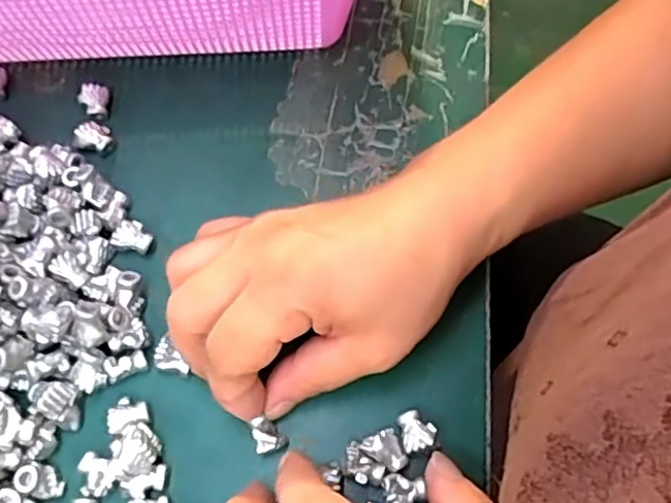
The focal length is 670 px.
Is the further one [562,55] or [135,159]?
[135,159]

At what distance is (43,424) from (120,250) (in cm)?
8.0

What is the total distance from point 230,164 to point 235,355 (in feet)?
0.401

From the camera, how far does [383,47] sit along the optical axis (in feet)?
1.122

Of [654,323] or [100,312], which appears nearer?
[654,323]

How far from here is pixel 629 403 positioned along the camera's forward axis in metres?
0.177

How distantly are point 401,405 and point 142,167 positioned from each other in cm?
16.6

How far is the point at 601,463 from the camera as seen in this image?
18.6 cm

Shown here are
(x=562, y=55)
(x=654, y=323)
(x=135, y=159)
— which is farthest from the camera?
(x=135, y=159)

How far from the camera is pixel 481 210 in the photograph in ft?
0.808

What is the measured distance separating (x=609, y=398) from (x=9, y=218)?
24.0 centimetres

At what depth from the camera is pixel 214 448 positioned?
0.897 ft

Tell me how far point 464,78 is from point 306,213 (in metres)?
0.140

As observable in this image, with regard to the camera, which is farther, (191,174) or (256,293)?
(191,174)

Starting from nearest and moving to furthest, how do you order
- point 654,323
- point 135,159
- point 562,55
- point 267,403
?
point 654,323 → point 267,403 → point 562,55 → point 135,159

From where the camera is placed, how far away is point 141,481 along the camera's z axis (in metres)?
0.258

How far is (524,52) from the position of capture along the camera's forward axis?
1.234m

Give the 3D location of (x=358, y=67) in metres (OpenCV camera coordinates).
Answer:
(0.012, -0.094, 0.342)

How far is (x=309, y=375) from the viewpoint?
25.5 centimetres

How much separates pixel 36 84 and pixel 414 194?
0.211 m

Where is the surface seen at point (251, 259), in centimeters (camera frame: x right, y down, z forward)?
(-3.0, 0.3, 23.6)

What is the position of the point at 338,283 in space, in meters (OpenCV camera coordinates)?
(0.001, 0.011, 0.227)

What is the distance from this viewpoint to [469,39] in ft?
1.144
